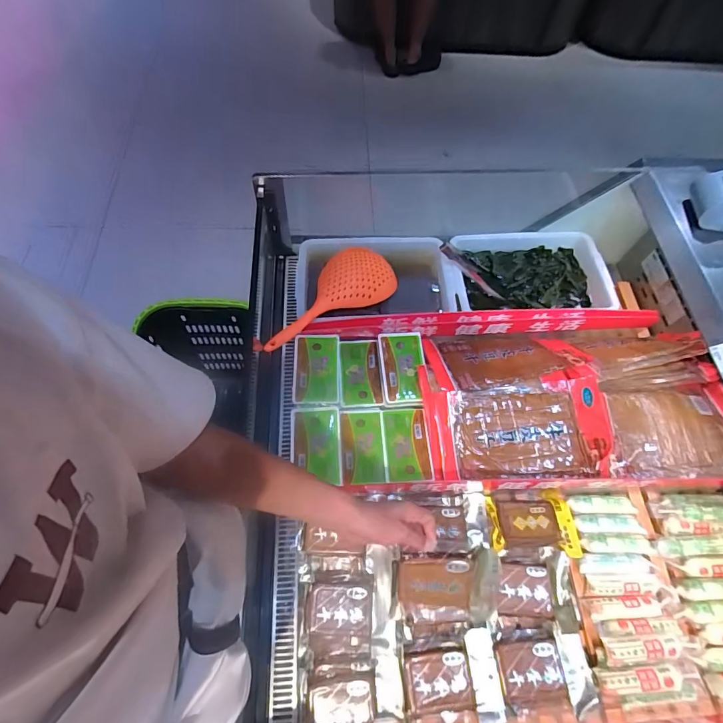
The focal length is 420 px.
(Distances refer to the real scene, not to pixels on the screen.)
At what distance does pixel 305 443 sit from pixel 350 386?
151 millimetres

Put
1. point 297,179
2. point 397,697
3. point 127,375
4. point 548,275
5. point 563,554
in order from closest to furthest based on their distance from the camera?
point 127,375 < point 397,697 < point 563,554 < point 297,179 < point 548,275

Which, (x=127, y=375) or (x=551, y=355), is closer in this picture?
(x=127, y=375)

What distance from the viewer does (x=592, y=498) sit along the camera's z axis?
793 millimetres

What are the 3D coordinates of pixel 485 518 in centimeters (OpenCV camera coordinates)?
(22.3, 28.2, 74.8)

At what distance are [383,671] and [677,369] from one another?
77.3 centimetres

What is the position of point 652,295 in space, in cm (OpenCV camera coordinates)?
(70.6, -15.9, 100.9)

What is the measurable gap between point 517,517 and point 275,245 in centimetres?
75.7

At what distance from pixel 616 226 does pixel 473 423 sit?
62.8 cm

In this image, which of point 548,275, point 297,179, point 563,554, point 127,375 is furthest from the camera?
point 548,275

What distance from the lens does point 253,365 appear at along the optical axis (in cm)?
149.6

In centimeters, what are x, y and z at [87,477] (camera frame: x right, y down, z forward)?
(-16.6, 7.0, 25.2)

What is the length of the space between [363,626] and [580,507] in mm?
453

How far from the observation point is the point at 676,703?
2.121 ft

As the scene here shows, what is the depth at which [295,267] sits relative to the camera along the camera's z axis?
1009 mm

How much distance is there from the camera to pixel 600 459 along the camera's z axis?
2.386ft

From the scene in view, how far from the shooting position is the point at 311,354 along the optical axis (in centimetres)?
83.0

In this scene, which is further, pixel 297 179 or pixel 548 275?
pixel 548 275

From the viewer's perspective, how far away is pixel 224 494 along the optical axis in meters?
0.477

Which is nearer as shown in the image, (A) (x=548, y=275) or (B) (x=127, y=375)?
(B) (x=127, y=375)

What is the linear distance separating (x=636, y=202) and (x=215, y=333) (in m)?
1.174

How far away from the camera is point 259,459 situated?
477mm

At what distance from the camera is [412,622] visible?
695 millimetres
